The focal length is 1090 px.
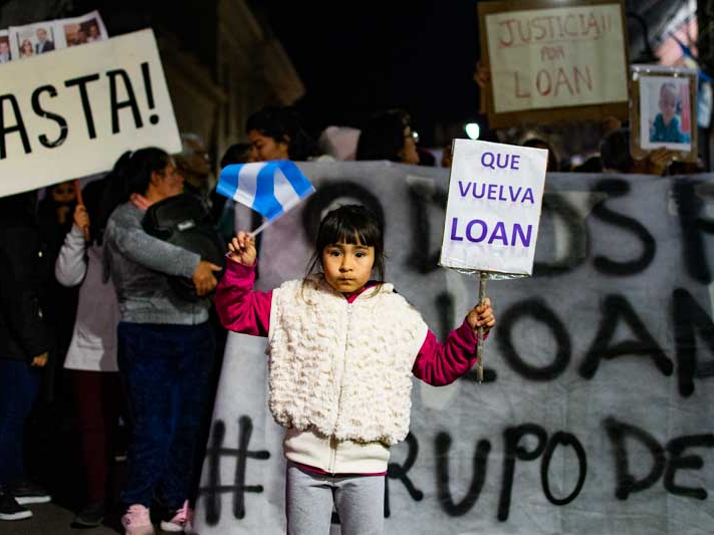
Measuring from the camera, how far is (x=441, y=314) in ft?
15.8

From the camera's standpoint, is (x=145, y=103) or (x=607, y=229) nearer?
(x=607, y=229)

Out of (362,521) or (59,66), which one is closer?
(362,521)

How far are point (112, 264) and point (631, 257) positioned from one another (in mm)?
2327

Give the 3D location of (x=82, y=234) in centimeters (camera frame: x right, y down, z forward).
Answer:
(-132, -16, 524)

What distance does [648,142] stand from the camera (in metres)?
5.64

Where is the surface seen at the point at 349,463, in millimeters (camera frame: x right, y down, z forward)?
(-22, 611, 3391)

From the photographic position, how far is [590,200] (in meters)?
4.86

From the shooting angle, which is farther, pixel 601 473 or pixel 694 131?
pixel 694 131

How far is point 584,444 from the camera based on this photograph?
4.73 meters

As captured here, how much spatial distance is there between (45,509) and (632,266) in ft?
10.4

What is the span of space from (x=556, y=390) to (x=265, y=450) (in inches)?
51.0

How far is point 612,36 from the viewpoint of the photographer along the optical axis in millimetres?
6249

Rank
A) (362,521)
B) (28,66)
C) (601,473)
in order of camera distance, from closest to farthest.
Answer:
(362,521) → (601,473) → (28,66)

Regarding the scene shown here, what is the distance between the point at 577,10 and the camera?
248 inches

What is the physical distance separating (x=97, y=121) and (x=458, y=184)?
9.38 feet

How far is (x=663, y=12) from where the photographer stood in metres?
24.0

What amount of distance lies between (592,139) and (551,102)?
120 ft

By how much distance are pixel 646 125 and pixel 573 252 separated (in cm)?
120

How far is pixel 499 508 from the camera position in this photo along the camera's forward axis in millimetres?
4701

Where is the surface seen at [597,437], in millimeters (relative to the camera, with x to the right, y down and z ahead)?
(1045, 739, 4731)

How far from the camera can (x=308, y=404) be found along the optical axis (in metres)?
3.40

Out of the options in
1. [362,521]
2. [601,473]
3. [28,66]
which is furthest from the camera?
[28,66]
